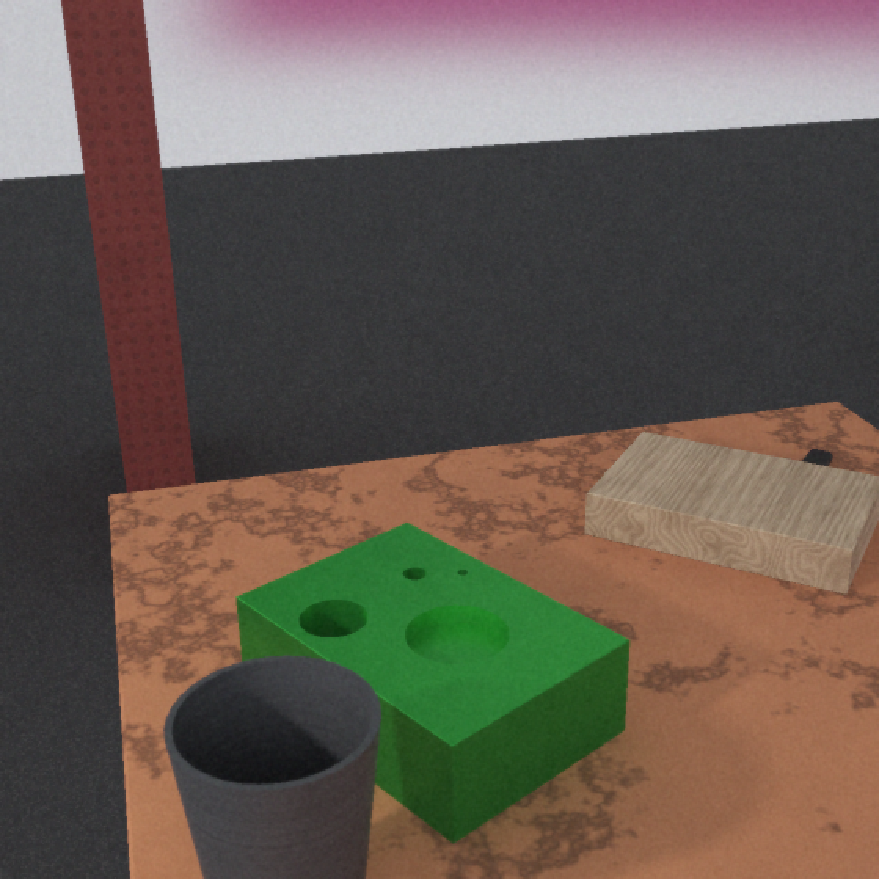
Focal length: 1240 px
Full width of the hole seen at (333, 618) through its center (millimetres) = 35 millimeters
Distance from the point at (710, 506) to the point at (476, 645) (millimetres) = 227 millimeters
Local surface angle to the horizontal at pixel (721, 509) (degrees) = 0°
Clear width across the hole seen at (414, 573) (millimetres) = 13 millimeters
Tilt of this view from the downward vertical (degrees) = 65°
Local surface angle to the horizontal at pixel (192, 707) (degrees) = 82°
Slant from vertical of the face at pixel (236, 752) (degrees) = 7°
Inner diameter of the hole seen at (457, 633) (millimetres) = 51 millimeters
